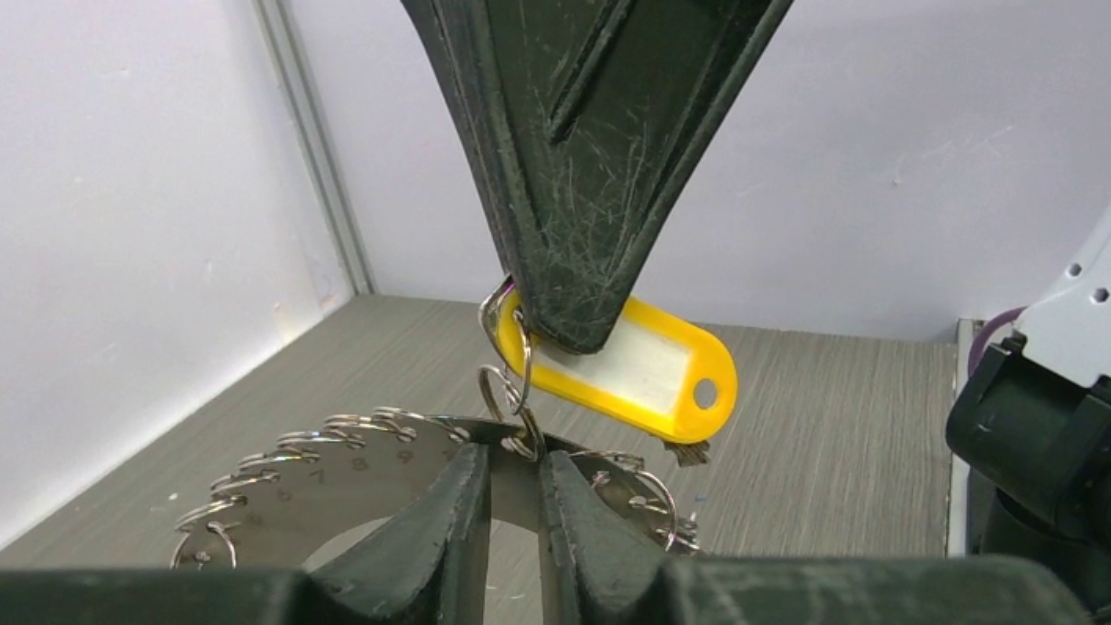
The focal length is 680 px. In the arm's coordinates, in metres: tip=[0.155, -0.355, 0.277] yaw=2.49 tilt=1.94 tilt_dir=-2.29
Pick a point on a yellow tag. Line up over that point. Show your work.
Yellow tag: at (659, 361)
Where the gripper would land: (512, 462)
Offset right in the picture ≈ 0.032 m
Offset up in the picture ≈ -0.014 m, ignoring height (the point only appears above the landing spot because of the viewpoint)
Picture right, in the arm's axes = (cos(yaw), sin(yaw)) = (cos(2.49), sin(2.49)) = (-0.795, 0.606)
Picture up, in the arm's axes = (-sin(yaw), cos(yaw)) = (-0.606, -0.795)
Move = offset right × picture right + offset up × picture up = 0.032 × (-0.795, 0.606) + (-0.014) × (-0.606, -0.795) = (-0.017, 0.031) m
Target = tip + move = (0.155, -0.355) + (-0.017, 0.031) = (0.138, -0.324) m
Length of the move = √((-0.017)² + 0.031²) = 0.035 m
Lined up already (within 0.02 m)? 0.035 ≥ 0.02, so no
